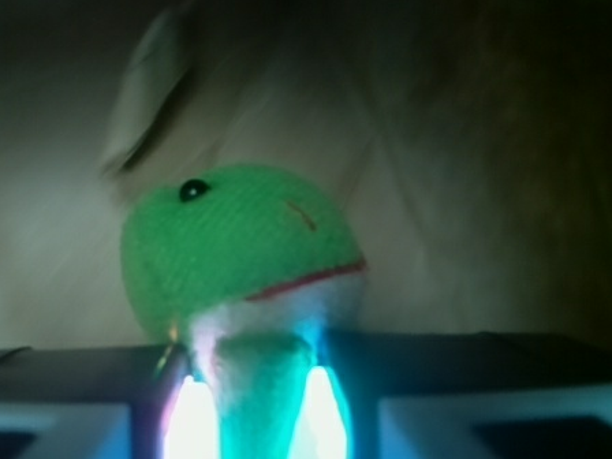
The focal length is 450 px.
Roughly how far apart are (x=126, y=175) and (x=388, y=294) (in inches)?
2.51

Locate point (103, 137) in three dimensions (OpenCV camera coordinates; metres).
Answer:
(-0.045, -0.021, 0.095)

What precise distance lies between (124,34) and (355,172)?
0.201ft

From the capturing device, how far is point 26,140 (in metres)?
0.091

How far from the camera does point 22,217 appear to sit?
0.297 ft

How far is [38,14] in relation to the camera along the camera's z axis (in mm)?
89

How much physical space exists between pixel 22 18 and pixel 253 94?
0.179 ft

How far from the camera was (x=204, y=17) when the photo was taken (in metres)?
0.098

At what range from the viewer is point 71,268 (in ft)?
0.301

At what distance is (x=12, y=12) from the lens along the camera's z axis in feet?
0.286

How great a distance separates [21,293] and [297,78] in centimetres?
7.8

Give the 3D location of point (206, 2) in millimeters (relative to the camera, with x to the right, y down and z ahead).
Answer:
(-22, -51, 97)

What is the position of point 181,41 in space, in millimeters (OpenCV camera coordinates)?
(-28, -43, 98)

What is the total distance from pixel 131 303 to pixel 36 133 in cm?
4.4

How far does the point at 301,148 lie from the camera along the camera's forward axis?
0.342ft

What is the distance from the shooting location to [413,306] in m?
0.104

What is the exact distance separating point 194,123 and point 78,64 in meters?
0.029

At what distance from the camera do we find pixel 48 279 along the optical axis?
9.1 centimetres
